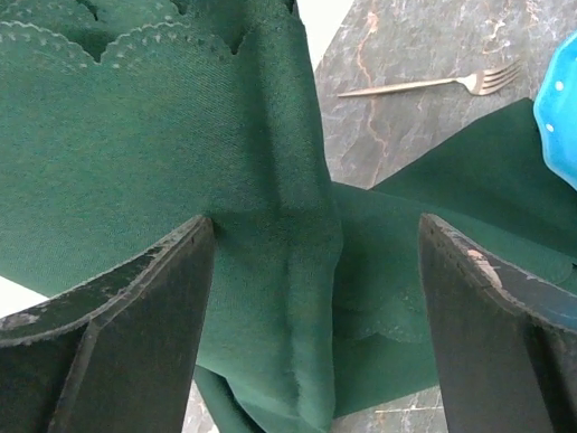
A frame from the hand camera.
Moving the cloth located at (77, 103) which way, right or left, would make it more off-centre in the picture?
Left.
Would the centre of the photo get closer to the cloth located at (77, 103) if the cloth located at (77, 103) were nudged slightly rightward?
Yes.
